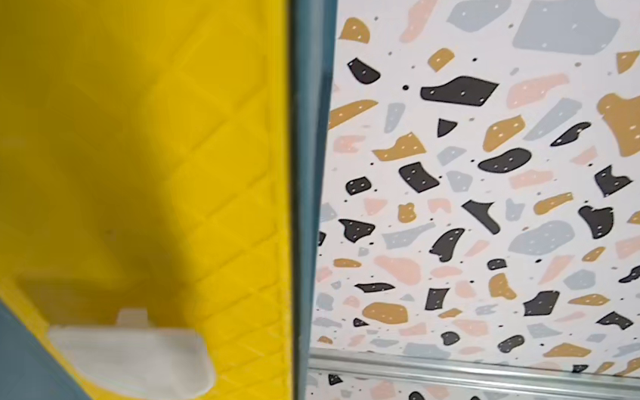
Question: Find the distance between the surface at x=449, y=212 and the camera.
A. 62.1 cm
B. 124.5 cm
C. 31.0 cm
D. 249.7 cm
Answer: A

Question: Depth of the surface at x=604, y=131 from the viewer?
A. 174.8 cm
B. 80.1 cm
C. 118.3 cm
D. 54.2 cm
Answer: D

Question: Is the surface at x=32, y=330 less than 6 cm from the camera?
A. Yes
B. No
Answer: B

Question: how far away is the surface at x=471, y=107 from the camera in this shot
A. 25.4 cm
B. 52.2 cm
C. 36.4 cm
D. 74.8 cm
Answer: B

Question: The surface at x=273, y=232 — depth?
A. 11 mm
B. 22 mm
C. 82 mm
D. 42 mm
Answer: C

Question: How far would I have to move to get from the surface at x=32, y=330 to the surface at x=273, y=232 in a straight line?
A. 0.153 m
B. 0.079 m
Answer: B

